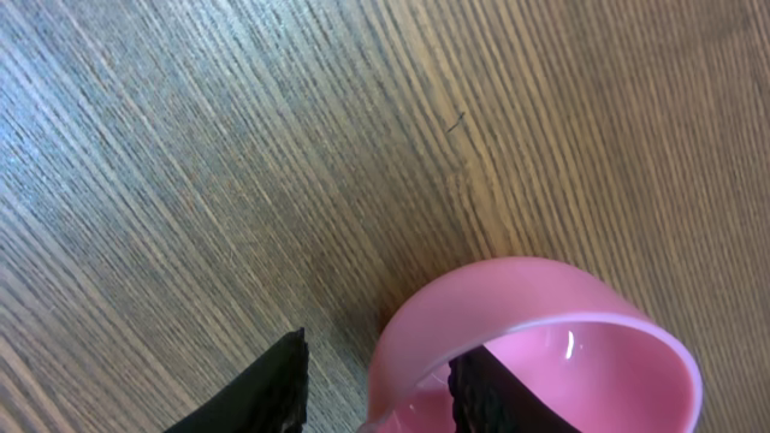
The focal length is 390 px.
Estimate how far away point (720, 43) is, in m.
0.114
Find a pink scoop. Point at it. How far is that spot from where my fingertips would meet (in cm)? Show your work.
Where the fingertips would meet: at (382, 355), depth ≈ 9.5 cm
Pink scoop: at (608, 368), depth ≈ 10.3 cm
Ahead = object depth - fingertip depth = 10.3 - 9.5 = 0.8 cm
Right of the fingertips ≈ 6.0 cm
Down from the fingertips ≈ 0.6 cm
Straight-line distance = √(ahead² + right² + down²) = √(0.8² + 6.0² + 0.6²) = 6.1 cm
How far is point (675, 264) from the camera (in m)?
0.126
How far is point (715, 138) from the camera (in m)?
0.120
